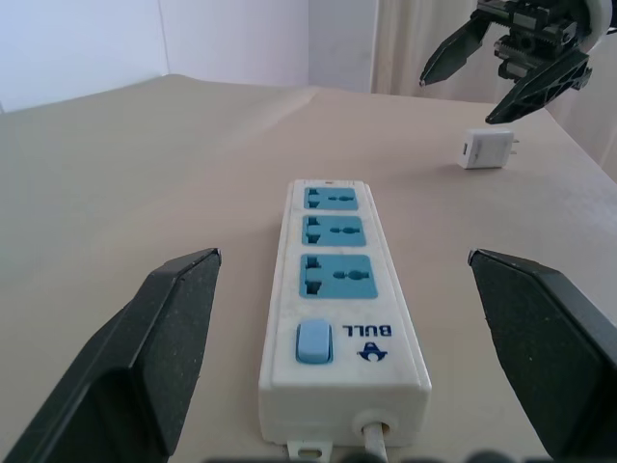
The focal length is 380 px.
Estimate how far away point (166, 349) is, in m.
0.07
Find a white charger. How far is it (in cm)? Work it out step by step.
Pixel: (487, 149)
Opposite edges: (485, 128), (485, 168)
Size in pixels = 168 - 128 = 40 px
Physical size ≈ 3.8 cm
Depth = focal length × physical size / size in pixels = 380 × 3.8 / 40 = 36.1 cm
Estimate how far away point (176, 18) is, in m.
0.80
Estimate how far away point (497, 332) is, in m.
0.09
